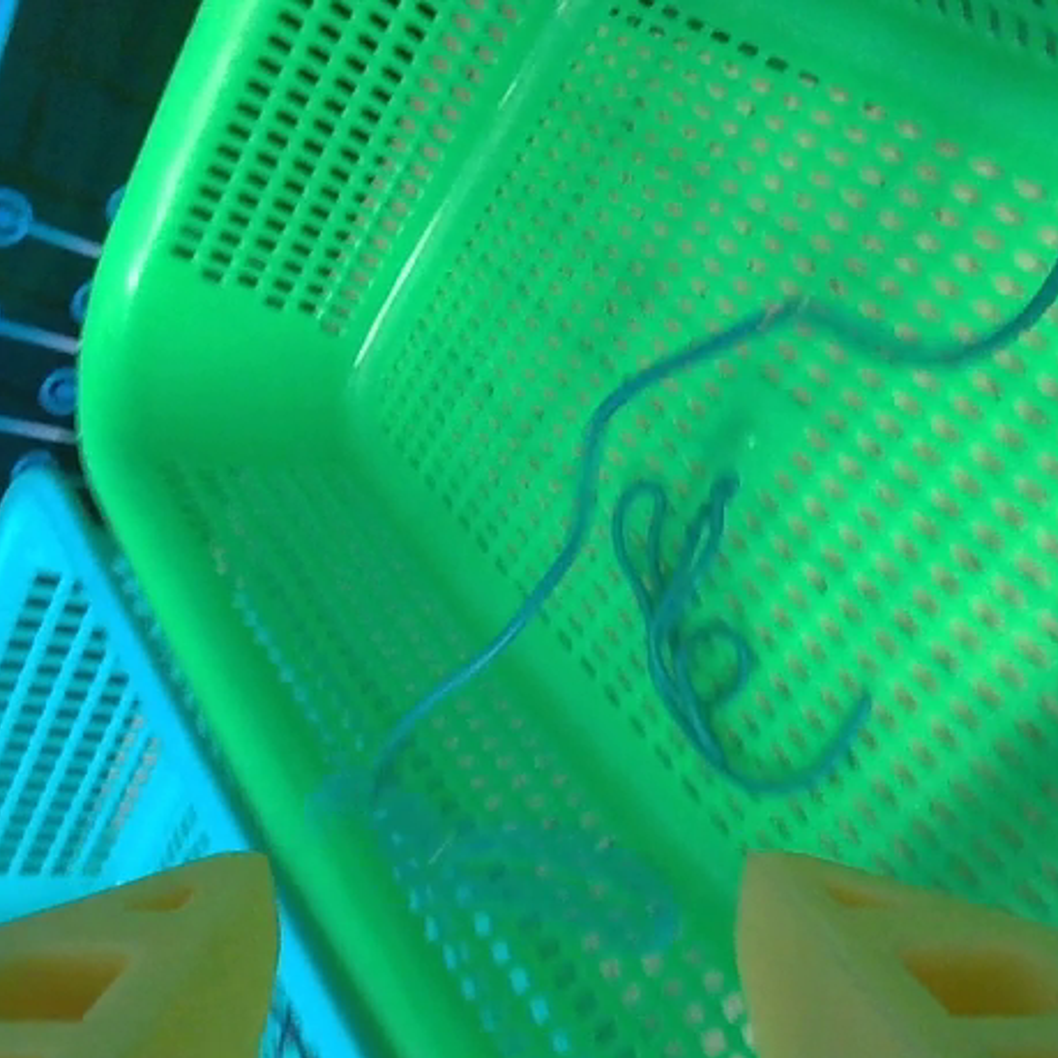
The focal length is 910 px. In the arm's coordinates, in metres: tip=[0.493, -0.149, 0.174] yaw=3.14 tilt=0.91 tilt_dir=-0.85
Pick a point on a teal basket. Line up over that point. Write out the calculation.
Teal basket: at (56, 782)
Where the gripper would land: (939, 791)
Gap right in the image ≈ -0.341 m
Gap up in the image ≈ -0.007 m
Image right, in the arm's axes = (cos(yaw), sin(yaw)) = (cos(3.14), sin(3.14)) = (-1.000, 0.002)
Image up, in the arm's axes = (-sin(yaw), cos(yaw)) = (-0.002, -1.000)
Move = gap right × image right + gap up × image up = -0.341 × (-1.000, 0.002) + (-0.007) × (-0.002, -1.000) = (0.341, 0.006) m
Goal = tip + move = (0.493, -0.149) + (0.341, 0.006) = (0.834, -0.143) m
Length of the move = √(0.341² + 0.006²) = 0.341 m
Lined up already (within 0.02 m)? 0.341 ≥ 0.02, so no
